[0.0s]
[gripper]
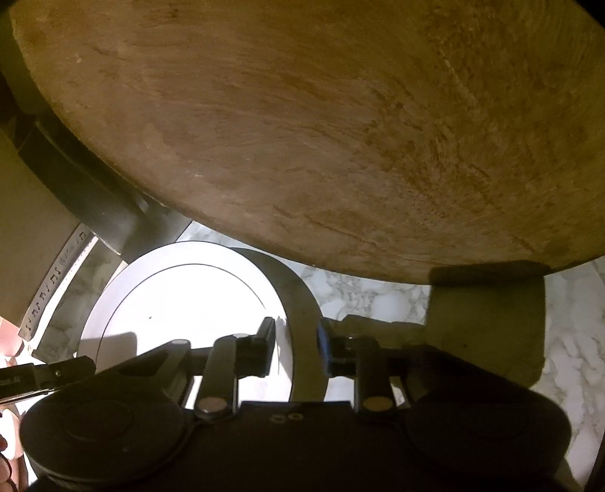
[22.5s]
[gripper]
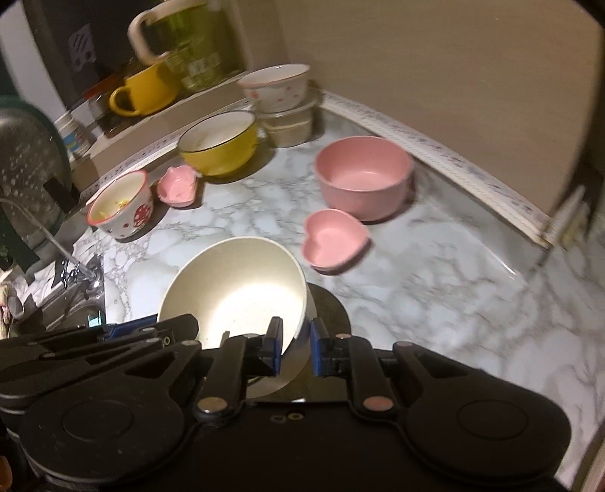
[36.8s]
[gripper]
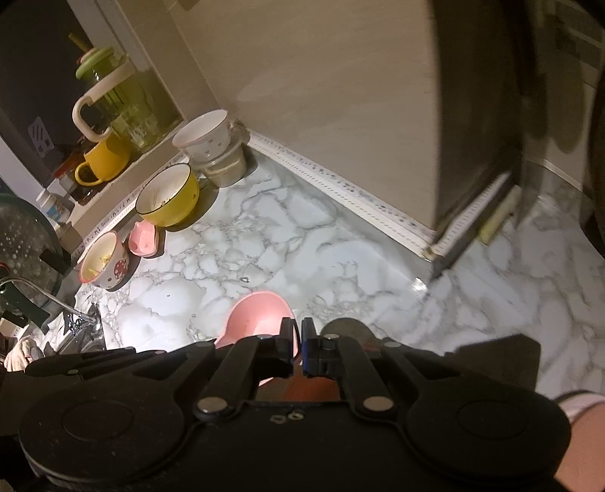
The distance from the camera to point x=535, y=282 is 250 millimeters.
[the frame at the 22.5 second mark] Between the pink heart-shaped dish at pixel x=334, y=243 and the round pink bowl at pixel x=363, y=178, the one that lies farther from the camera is the round pink bowl.
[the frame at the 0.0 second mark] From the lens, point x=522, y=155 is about 78 millimeters away.
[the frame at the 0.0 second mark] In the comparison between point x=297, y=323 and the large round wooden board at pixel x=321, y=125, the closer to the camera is the large round wooden board at pixel x=321, y=125.
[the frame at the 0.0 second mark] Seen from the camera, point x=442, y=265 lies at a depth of 161 millimeters.
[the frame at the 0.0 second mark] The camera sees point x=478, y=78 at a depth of 61 millimeters.
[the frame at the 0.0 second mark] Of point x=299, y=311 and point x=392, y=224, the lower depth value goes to point x=392, y=224.
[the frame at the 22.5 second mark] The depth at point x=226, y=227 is 359 millimeters.
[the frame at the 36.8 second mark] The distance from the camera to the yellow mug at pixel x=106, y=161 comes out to 442 millimeters.
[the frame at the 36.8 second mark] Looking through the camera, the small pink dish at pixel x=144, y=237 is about 506 millimeters away.
